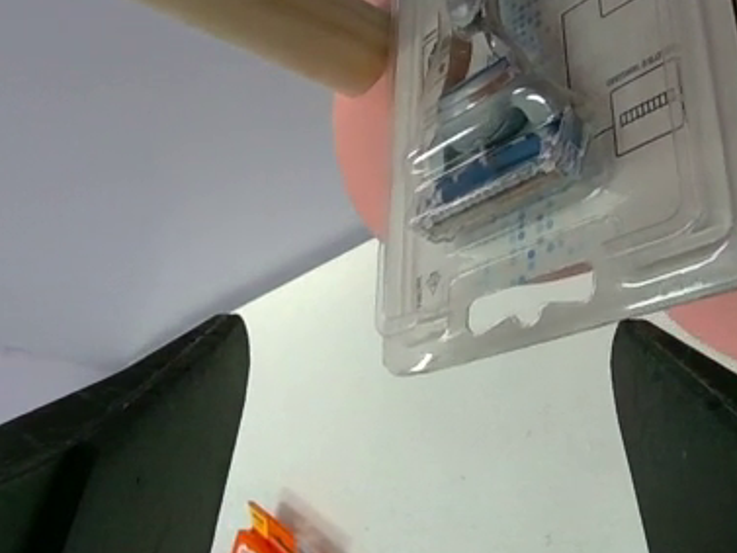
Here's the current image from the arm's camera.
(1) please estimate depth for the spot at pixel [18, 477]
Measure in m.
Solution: I'd say 0.077 m.
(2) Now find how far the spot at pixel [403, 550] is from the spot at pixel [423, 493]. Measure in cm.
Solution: roughly 3.5 cm
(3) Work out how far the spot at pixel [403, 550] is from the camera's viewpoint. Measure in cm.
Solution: The spot at pixel [403, 550] sits about 46.4 cm away.
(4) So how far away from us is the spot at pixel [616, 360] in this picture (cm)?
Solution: The camera is 14.0 cm from the spot at pixel [616, 360].
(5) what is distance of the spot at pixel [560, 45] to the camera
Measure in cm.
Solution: Maybe 16.8 cm.
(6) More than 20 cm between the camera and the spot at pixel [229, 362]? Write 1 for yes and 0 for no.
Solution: 0
